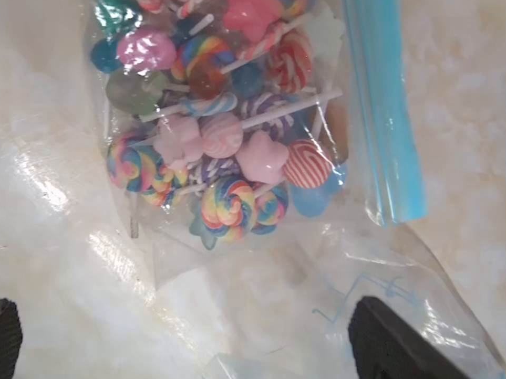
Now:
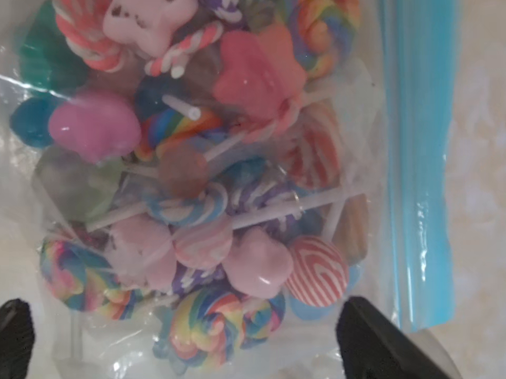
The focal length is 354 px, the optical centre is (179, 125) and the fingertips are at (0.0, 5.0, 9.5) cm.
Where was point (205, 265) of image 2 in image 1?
[224, 151]
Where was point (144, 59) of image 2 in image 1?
[176, 8]
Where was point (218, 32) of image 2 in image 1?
out of view
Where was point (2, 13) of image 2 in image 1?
out of view
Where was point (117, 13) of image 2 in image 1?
out of view
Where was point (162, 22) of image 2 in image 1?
out of view
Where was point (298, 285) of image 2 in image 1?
[293, 169]
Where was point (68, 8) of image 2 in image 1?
out of view
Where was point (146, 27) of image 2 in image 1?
out of view
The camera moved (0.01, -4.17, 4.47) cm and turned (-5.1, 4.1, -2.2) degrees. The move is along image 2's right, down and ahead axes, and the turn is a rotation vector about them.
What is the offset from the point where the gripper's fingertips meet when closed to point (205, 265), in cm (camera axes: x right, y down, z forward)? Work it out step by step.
In image 1: (224, 151)
Lens distortion: small
Corrected for the turn = (224, 151) rotated by (5.1, -4.1, 2.2) degrees = (198, 121)
Shift in y = 121 - 265 = -144 px
Pixels from centre = 121 - 125 = -4 px
Depth = (focal length · move down - pixels from centre · move ahead) / shift = (354 · (-4.17) - (-4) · 4.47) / (-144) = (-1476.18 - (-17.88)) / (-144) = -1458.3 / (-144) = 10.1 cm
Right of the camera ≈ 0.8 cm
Down from the camera ≈ 3.8 cm
From the fingertips = (right, down, depth) - fingertips = (0.8, 3.8, 10.1) - (0.0, 5.0, 9.5) = (0.8, -1.2, 0.6) cm
Between the fingers? maybe
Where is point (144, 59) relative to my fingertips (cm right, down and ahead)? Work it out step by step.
In image 1: (176, 8)
Lens distortion: small, but non-square pixels can throw off triangulation
Depth ≈ 8.6 cm
Right of the camera = (x - centre x) · depth / focal length = (144 - 179) · 8.6 / 354 = -0.9 cm
Down from the camera = (y - centre y) · depth / focal length = (59 - 125) · 8.6 / 354 = -1.6 cm
From the fingertips = (right, down, depth) - fingertips = (-0.9, -1.6, 8.6) - (0.0, 5.0, 9.5) = (-0.9, -6.6, -0.9) cm
Between the fingers? no
